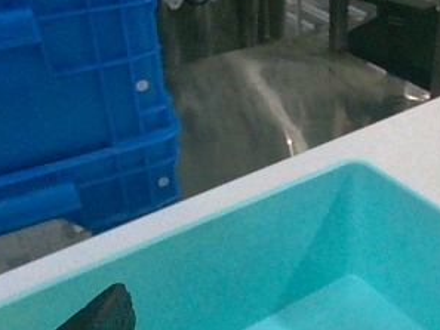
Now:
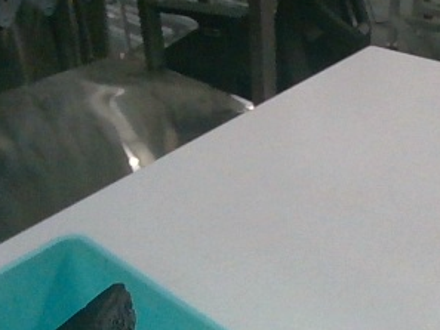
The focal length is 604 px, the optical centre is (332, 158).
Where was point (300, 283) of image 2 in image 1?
out of view
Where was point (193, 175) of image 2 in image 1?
[409, 139]
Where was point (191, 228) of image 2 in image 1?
[413, 183]
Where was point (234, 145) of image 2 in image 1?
out of view
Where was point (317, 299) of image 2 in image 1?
out of view
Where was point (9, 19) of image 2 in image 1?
out of view
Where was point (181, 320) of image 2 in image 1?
out of view
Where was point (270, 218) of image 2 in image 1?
out of view
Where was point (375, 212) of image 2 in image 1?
out of view
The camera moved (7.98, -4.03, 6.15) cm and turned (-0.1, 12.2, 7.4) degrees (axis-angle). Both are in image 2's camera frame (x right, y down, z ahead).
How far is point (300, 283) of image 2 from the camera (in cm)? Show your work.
In image 1: out of view, so can't triangulate
Estimated depth ~ 47.3 cm
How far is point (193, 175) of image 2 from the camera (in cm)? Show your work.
In image 1: (409, 139)
Lens distortion: small
Corrected for the turn = (409, 139) rotated by (0.1, -12.2, -7.4) degrees = (277, 137)
Disparity in x = 277 - 193 = 84 px
Pixels from centre = 277 - 332 = -55 px
Depth = (focal length * move right - pixels from centre * move ahead) / disparity = (604 * 7.98 - (-55) * 6.15) / 84 = (4819.92 - (-338.25)) / 84 = 5158.17 / 84 = 61.4 cm
